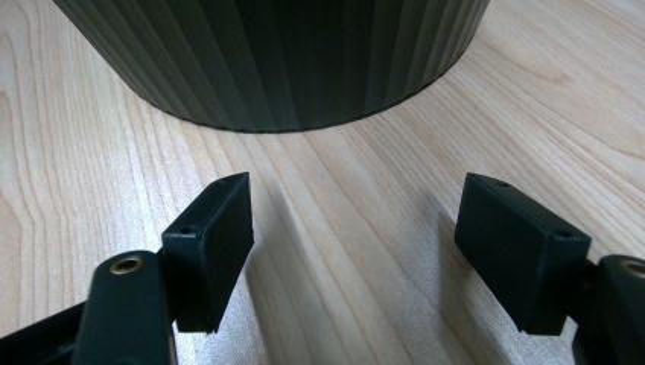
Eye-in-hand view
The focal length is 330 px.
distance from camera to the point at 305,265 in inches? 4.1 inches, roughly.
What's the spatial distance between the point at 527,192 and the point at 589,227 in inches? Roughly 0.8 inches.
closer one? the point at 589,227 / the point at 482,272 The point at 482,272 is closer to the camera.
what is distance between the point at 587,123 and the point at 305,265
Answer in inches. Straight line: 4.7 inches.
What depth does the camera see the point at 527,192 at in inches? 4.4 inches from the camera.
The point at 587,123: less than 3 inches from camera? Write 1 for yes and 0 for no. 0
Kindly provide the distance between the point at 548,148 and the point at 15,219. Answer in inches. About 7.8 inches.
